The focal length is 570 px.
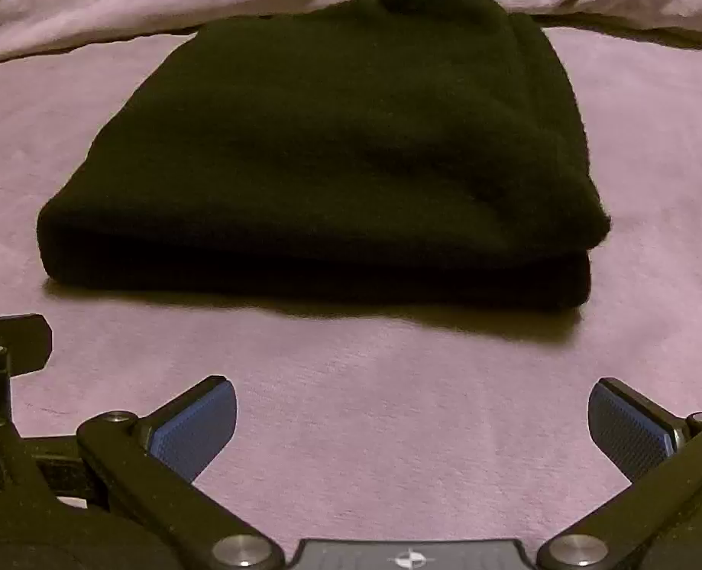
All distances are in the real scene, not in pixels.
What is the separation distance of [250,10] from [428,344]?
0.488 meters

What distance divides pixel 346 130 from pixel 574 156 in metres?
0.108

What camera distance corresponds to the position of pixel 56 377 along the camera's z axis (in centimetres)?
23.5

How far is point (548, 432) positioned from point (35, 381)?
0.225m

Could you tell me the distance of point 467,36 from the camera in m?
0.331

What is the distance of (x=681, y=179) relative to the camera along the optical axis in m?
0.320

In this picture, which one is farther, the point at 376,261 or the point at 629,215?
the point at 629,215

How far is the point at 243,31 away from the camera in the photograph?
391mm

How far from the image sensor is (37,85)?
1.665 ft

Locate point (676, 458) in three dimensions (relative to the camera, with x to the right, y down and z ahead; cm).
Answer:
(4.8, 2.7, 7.2)

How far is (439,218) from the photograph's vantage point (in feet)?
0.778

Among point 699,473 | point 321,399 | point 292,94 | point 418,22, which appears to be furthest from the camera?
point 418,22

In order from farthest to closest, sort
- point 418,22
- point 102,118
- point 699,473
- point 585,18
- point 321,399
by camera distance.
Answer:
point 585,18 > point 102,118 > point 418,22 > point 321,399 > point 699,473

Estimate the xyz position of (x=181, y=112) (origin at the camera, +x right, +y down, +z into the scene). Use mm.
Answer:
(-96, -94, 296)

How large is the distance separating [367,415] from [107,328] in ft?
0.441

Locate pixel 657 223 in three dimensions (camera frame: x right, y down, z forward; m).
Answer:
(0.175, -0.034, 0.289)

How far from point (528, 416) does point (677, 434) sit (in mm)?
128

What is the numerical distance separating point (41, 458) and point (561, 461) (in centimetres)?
17.4

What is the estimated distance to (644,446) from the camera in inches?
3.66

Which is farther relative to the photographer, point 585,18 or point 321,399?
point 585,18

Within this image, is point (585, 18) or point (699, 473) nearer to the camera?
point (699, 473)

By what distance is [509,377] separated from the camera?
22.3 cm

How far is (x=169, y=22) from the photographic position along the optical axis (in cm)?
56.9
